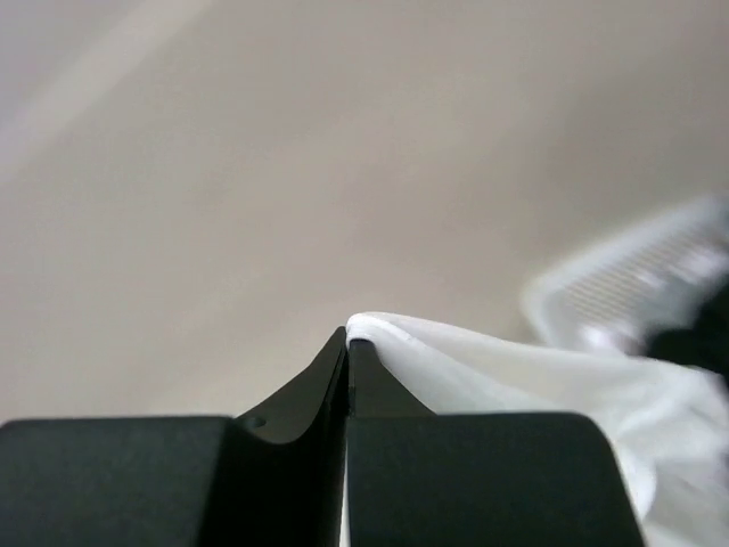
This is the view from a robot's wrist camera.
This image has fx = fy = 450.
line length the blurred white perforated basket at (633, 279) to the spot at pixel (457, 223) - 22.0 centimeters.
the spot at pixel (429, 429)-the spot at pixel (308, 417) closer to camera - The spot at pixel (429, 429).
